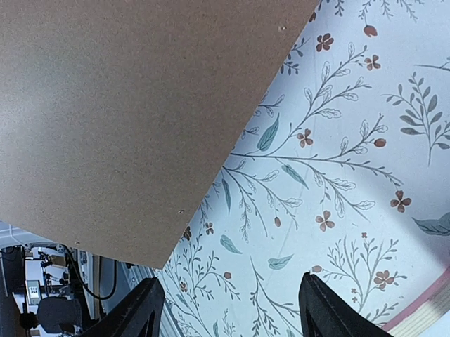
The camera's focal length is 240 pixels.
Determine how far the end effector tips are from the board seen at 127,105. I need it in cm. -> 12.8cm.
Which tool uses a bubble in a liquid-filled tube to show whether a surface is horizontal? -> A spirit level
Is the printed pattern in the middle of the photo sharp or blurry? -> Sharp
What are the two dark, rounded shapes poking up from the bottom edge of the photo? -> The gripper's fingers
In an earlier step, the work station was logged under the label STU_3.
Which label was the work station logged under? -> STU_3
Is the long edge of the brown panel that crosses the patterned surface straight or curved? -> Straight
